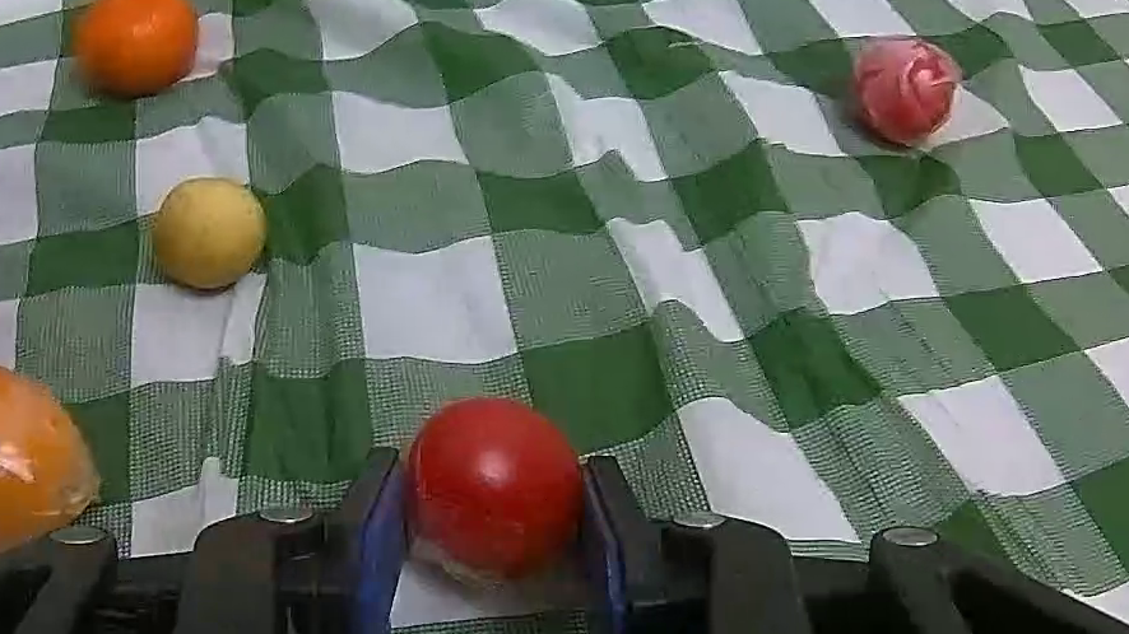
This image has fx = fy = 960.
(1) If the wrist camera were rolled a full turn about its viewing axis before the shot, which side of the red ball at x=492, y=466 would the red fruit at x=902, y=80 appear on, left or right?
Solution: right
(2) Which side of the red fruit at x=902, y=80, right or left from the camera's view, can a gripper come in from sideways with no risk of bumping the red ball?
Solution: right
(3) A robot must reject the incorrect claim about distance to the camera. Which does it reject: the red ball is nearer or the red fruit at x=902, y=80 is nearer?
Solution: the red fruit is nearer
(4) If a function returns true when its first argument is farther from the camera, does `check(the red ball, the red fruit at x=902, y=80)` return true?
Solution: no
